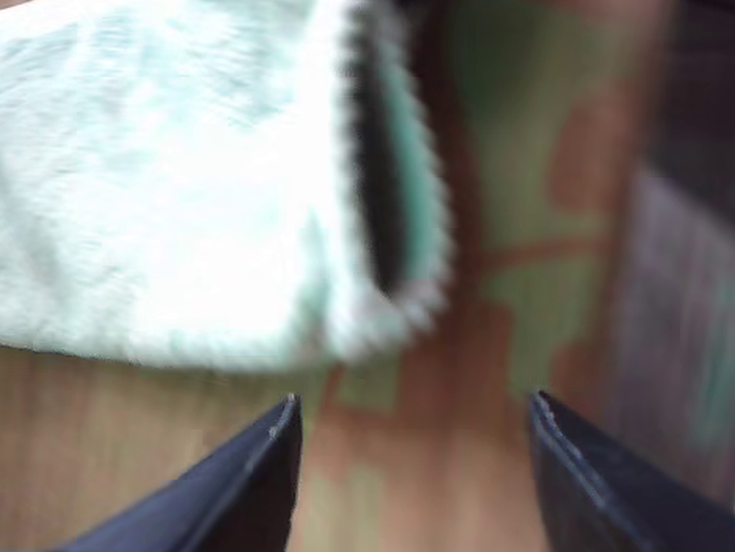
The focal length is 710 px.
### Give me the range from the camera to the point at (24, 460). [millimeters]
About 282 millimeters

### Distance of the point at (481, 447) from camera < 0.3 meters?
Yes

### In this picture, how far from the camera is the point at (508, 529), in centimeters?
About 15.9 centimeters

